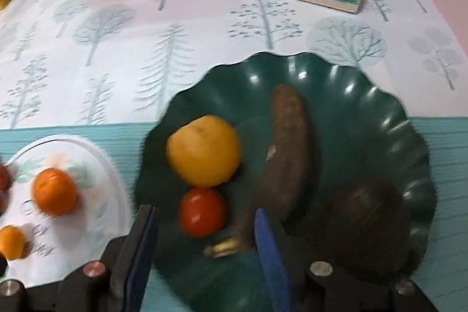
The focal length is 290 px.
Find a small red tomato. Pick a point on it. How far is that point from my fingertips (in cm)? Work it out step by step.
Where the fingertips would meet: pixel (208, 217), depth ≈ 12.9 cm
Small red tomato: pixel (203, 208), depth ≈ 20.0 cm
Ahead = object depth - fingertip depth = 20.0 - 12.9 = 7.1 cm
Right of the fingertips ≈ -0.3 cm
Down from the fingertips ≈ 1.3 cm
Straight-line distance = sqrt(ahead^2 + right^2 + down^2) = sqrt(7.1^2 + (-0.3)^2 + 1.3^2) = 7.2 cm
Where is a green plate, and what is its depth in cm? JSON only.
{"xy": [363, 132], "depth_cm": 22.5}
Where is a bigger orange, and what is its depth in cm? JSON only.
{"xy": [54, 192], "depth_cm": 22.5}
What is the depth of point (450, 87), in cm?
23.8
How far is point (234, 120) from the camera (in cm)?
25.7
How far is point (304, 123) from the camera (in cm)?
21.2
